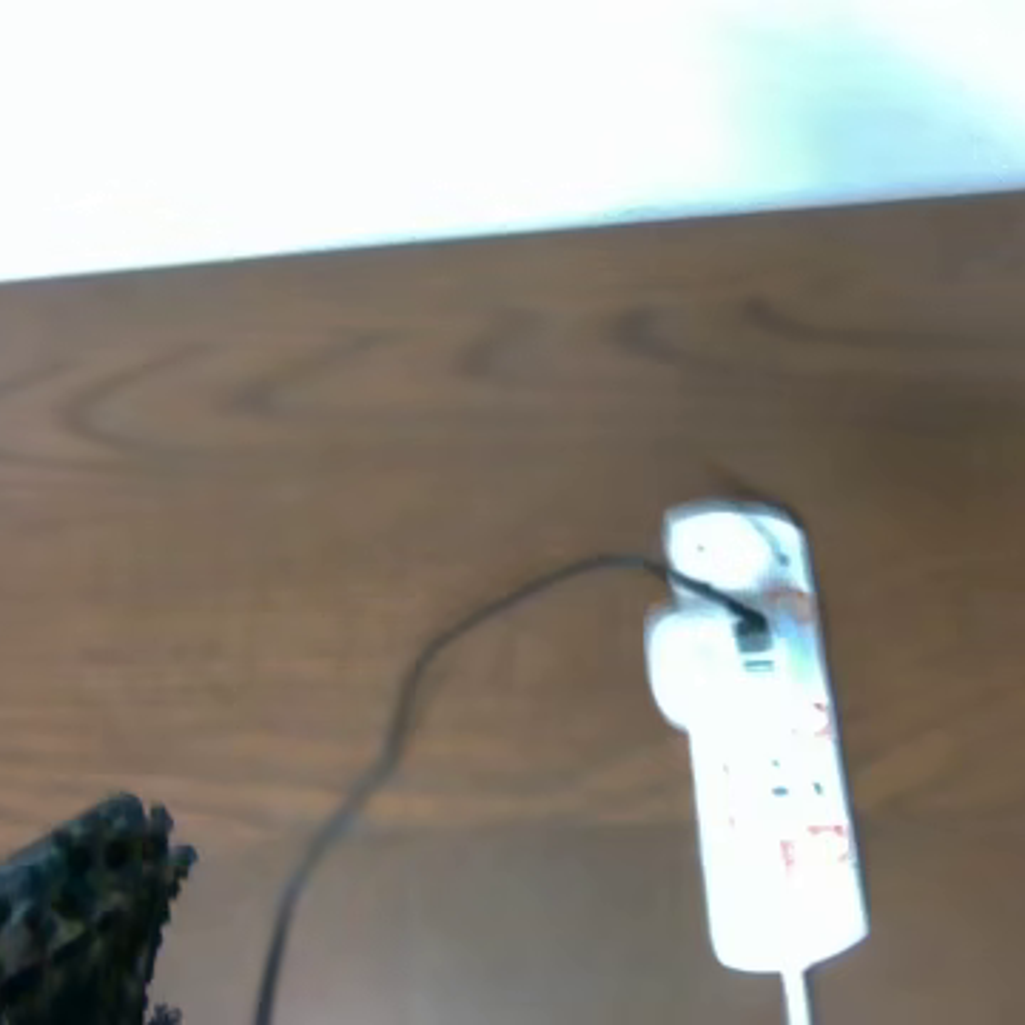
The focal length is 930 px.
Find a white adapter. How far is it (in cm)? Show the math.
Location: (741, 684)
Edge pixels: (694, 772), (838, 748)
Apparent size = √((838 − 694)² + (772 − 748)²) = 146 px
Physical size ≈ 6.8 cm
Depth = focal length × physical size ÷ apparent size = 930 × 6.8 ÷ 146 = 43.3 cm
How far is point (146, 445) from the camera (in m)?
0.539
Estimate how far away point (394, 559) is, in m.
0.498
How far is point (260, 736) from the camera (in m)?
0.466
